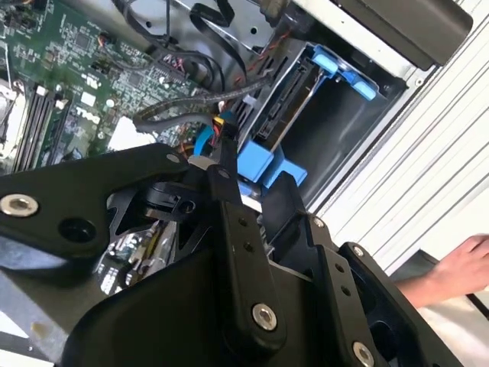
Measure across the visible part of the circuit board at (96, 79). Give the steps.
Actual span ≈ 13.2 cm
Edge pixels: (85, 17), (109, 144)
Apparent span = √((109 − 85)² + (144 − 17)²) = 129 px
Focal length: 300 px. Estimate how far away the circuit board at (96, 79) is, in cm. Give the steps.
Distance = focal length × actual span / apparent span = 300 × 13.2 / 129 = 30.7 cm
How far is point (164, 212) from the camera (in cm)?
11.0
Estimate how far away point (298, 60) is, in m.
0.196
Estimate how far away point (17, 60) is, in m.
0.310
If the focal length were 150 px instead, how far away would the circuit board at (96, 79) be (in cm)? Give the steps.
Distance = focal length × actual span / apparent span = 150 × 13.2 / 129 = 15.3 cm
